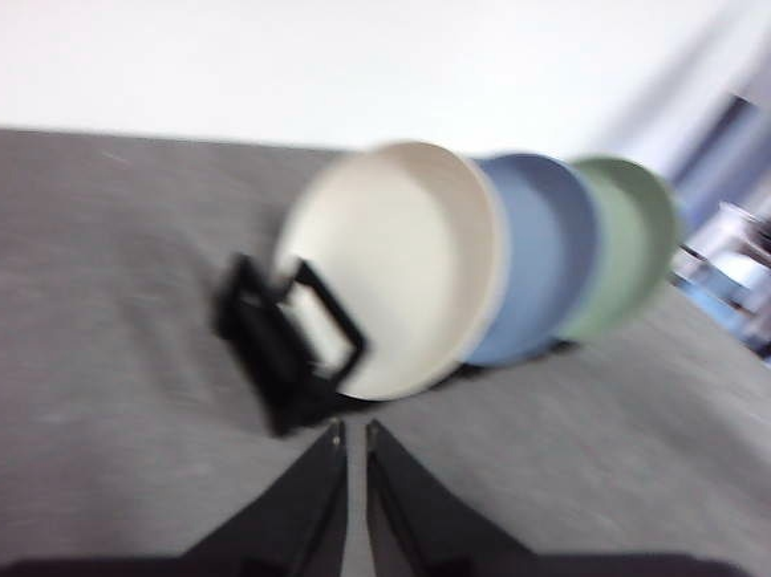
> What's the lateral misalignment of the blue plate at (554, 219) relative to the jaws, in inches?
Estimate: 6.7 in to the right.
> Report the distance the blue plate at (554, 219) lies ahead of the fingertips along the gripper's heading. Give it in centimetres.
41.5 cm or so.
